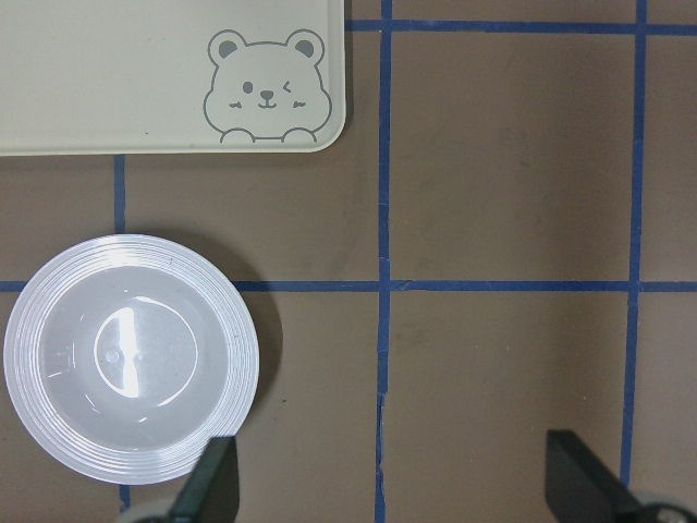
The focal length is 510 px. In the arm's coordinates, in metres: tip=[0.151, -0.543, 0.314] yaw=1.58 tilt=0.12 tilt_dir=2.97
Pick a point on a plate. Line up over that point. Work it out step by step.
Plate: pixel (132, 348)
Where the gripper would land: (358, 324)
Gap right in the picture ≈ -0.209 m
Gap up in the picture ≈ -0.016 m
Picture right, in the arm's axes = (cos(yaw), sin(yaw)) = (cos(1.58), sin(1.58)) = (-0.009, 1.000)
Picture up, in the arm's axes = (-sin(yaw), cos(yaw)) = (-1.000, -0.009)
Move = gap right × picture right + gap up × picture up = -0.209 × (-0.009, 1.000) + (-0.016) × (-1.000, -0.009) = (0.018, -0.209) m
Target = tip + move = (0.151, -0.543) + (0.018, -0.209) = (0.169, -0.752) m
Distance to move = √(0.018² + (-0.209)²) = 0.210 m
Already lined up (within 0.02 m)? 0.210 ≥ 0.02, so no
